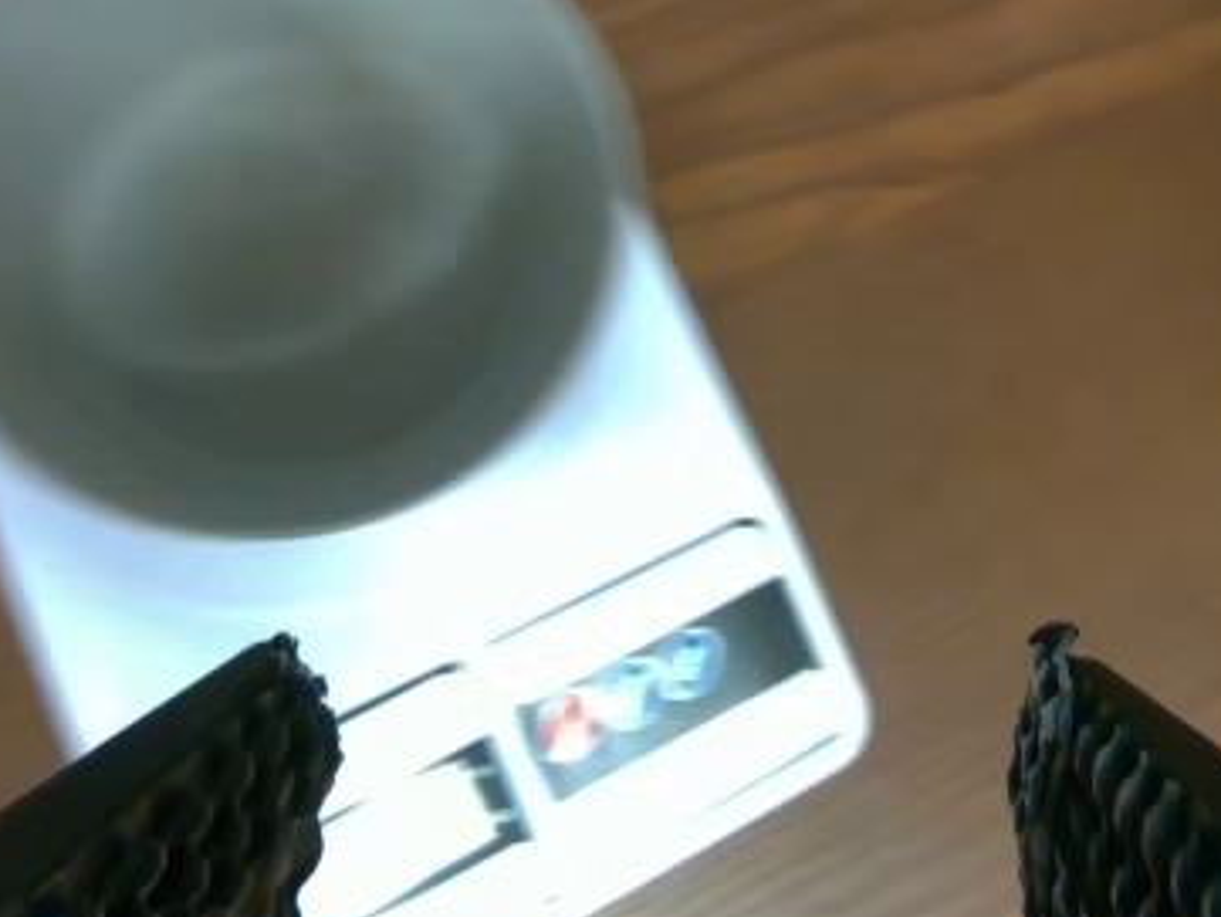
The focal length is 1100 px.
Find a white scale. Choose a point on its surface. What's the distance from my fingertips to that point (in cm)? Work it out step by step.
Where the fingertips would meet: at (670, 721), depth ≈ 9.5 cm
White scale: at (549, 776), depth ≈ 23.4 cm
Forward = object depth − fingertip depth = 23.4 − 9.5 = 13.9 cm
Right of the fingertips ≈ -2.7 cm
Down from the fingertips ≈ 6.1 cm
Total distance = √(forward² + right² + down²) = √(13.9² + (-2.7)² + 6.1²) = 15.4 cm
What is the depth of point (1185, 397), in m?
0.31
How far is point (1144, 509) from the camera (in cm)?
29.7
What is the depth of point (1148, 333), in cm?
31.0
